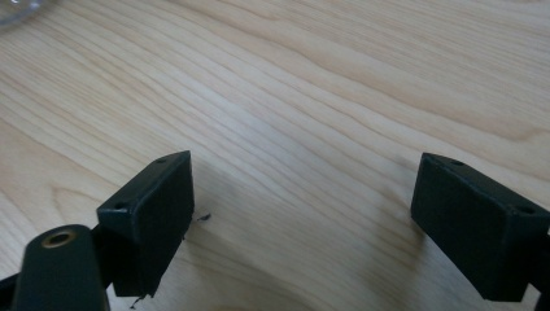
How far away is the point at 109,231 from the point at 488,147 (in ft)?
0.455

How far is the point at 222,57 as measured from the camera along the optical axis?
0.141 meters

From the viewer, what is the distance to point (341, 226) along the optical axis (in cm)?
10.2

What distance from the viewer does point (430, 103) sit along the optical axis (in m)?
0.127

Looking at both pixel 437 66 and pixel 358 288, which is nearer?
pixel 358 288

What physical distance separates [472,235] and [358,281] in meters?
0.039

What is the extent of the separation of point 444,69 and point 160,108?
137 millimetres

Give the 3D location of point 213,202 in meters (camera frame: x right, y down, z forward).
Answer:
(-0.023, 0.017, 0.106)

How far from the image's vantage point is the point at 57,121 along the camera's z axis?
123 millimetres

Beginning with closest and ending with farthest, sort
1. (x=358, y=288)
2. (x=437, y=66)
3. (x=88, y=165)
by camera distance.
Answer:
1. (x=358, y=288)
2. (x=88, y=165)
3. (x=437, y=66)

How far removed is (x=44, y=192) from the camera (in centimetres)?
10.8

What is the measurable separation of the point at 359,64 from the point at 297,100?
39 mm

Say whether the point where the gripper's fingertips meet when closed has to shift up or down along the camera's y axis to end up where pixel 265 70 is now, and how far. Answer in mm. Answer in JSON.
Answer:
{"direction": "up", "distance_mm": 50}

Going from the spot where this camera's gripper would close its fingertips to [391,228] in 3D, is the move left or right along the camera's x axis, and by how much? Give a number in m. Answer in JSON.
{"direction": "right", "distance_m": 0.033}

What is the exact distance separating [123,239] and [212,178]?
5.1 centimetres

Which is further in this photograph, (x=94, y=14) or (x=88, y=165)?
(x=94, y=14)

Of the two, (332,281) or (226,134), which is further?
(226,134)

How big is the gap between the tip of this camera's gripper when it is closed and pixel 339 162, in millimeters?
18

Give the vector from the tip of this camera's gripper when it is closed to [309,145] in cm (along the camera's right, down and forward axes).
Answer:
(0.6, -1.3, 0.5)

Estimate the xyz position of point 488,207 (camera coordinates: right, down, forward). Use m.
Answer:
(0.049, 0.012, 0.064)

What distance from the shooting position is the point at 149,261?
6.7 centimetres

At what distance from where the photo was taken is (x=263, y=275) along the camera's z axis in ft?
0.309

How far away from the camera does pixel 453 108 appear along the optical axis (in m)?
0.126

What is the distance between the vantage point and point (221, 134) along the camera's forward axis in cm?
12.0

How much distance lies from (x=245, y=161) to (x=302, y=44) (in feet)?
0.238

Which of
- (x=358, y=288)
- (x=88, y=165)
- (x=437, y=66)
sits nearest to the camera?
(x=358, y=288)

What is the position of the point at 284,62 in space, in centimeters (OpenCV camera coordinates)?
(0.5, -4.6, 13.9)
